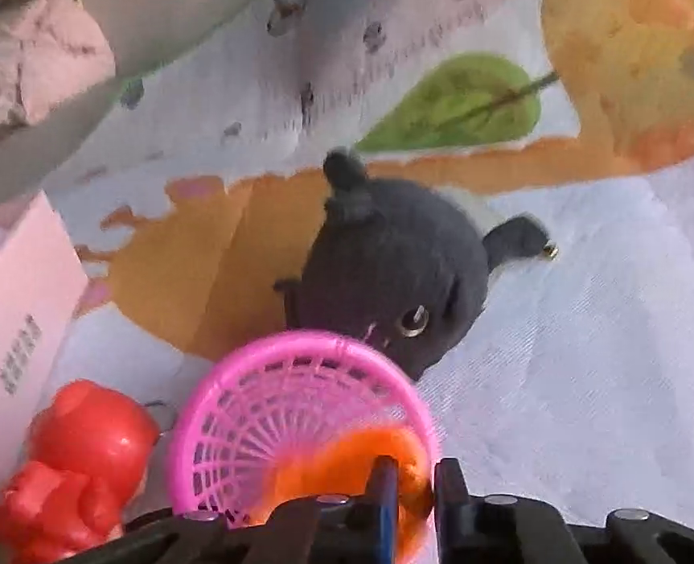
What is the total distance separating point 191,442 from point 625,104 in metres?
0.377

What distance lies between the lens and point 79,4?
1.230 metres

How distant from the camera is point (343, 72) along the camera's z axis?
0.564 metres

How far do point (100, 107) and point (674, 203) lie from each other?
102.2 cm

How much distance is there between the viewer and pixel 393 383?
16.8cm

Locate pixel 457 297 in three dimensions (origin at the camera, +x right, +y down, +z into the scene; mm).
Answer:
(37, 5, 201)

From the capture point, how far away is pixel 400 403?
6.57 inches

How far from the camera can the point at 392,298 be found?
0.197 m

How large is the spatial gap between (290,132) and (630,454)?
0.475 m

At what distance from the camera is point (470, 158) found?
1.269 ft

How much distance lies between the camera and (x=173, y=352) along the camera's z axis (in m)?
0.278

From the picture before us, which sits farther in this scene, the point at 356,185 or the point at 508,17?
the point at 508,17

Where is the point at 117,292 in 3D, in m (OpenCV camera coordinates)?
(-0.133, 0.004, 0.333)

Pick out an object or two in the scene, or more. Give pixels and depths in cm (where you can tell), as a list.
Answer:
- colourful play mat [686, 236]: 28.0 cm
- orange toy [356, 470]
- pink scoop net [276, 421]
- black plush cat [396, 277]: 19.8 cm

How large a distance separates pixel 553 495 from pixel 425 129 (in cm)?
36.3

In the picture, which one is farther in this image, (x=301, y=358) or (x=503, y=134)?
(x=503, y=134)

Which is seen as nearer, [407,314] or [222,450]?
[222,450]

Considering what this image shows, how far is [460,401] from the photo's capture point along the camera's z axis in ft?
0.718
